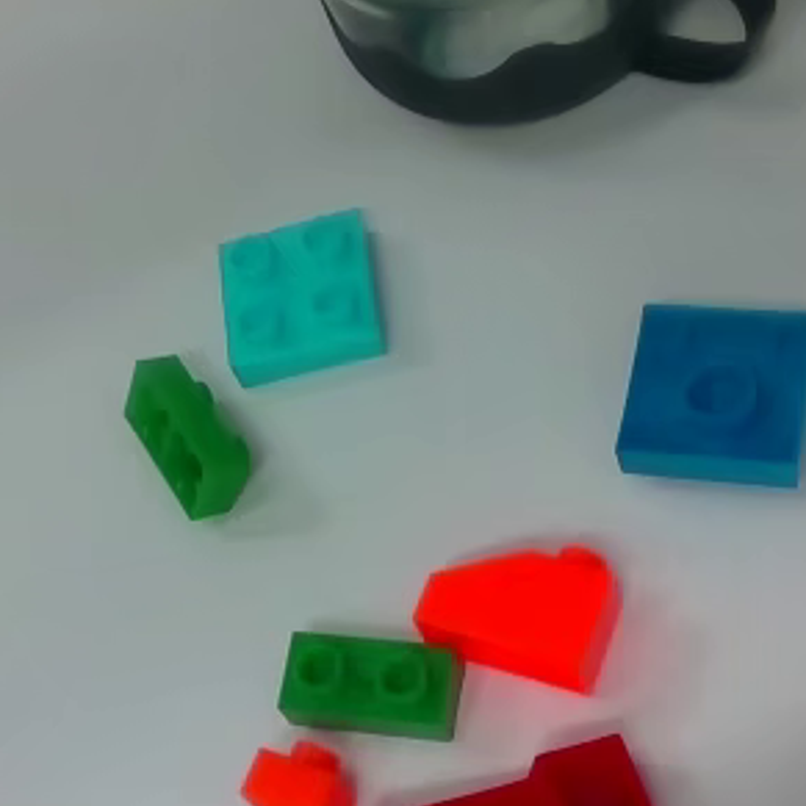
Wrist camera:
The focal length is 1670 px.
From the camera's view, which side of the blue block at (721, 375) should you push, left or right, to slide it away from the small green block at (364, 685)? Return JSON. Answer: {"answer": "left"}
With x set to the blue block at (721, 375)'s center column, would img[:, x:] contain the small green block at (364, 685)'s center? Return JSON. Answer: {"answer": "no"}
